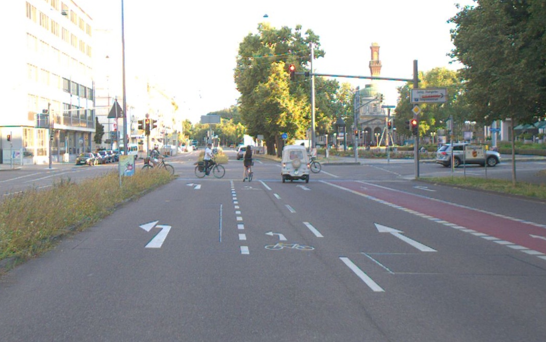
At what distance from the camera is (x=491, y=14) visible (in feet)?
110

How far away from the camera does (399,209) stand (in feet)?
72.5

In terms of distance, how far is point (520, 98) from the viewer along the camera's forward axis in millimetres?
32979

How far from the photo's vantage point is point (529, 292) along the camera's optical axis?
31.3 ft

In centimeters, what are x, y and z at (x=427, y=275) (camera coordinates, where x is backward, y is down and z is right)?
(-1056, 124, 192)

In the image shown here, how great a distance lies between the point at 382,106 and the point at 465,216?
4898 cm

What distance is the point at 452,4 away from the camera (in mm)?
43261

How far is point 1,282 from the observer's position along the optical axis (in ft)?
31.4

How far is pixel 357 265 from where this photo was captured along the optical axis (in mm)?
11396

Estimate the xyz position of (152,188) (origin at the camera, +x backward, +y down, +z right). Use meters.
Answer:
(-30.40, 0.63, -4.43)

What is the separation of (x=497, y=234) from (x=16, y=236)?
8.80 m

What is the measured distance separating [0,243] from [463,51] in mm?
34359

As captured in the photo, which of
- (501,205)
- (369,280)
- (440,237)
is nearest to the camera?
(369,280)

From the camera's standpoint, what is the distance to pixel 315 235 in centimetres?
1537

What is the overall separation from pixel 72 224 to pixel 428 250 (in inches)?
255

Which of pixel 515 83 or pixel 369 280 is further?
pixel 515 83

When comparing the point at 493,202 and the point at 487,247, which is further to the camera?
the point at 493,202

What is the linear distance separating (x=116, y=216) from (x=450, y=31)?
26.9 metres

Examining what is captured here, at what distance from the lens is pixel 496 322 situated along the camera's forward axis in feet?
25.9

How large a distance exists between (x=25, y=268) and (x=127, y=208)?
1078 centimetres

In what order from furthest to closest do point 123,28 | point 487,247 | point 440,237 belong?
point 123,28, point 440,237, point 487,247

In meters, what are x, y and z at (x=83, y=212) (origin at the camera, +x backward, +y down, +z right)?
(-16.87, 0.81, -3.88)

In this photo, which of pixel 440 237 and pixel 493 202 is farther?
pixel 493 202
